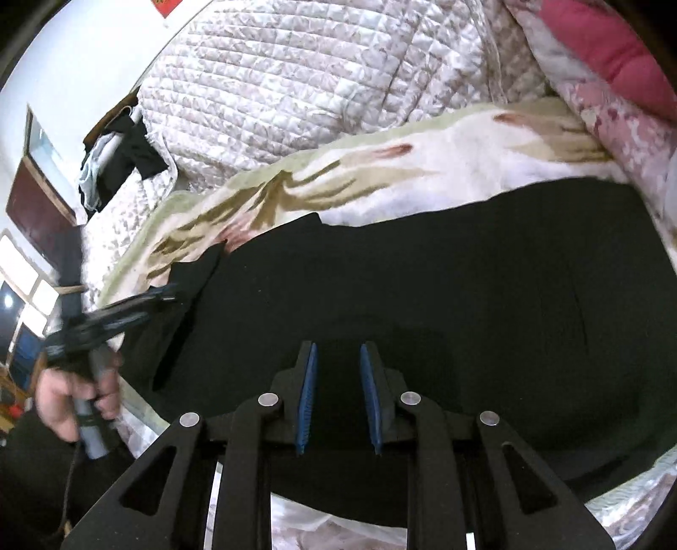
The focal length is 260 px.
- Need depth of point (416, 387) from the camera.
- Roughly 4.7 inches from the viewpoint.
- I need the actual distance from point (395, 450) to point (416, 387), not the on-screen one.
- approx 2.3 inches
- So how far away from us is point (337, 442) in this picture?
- It's 4.8 inches away.
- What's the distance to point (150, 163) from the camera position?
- Approximately 20.2 inches.
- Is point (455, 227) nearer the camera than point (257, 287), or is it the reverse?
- Point (455, 227) is the nearer one.
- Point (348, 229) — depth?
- Depth: 8.3 inches.
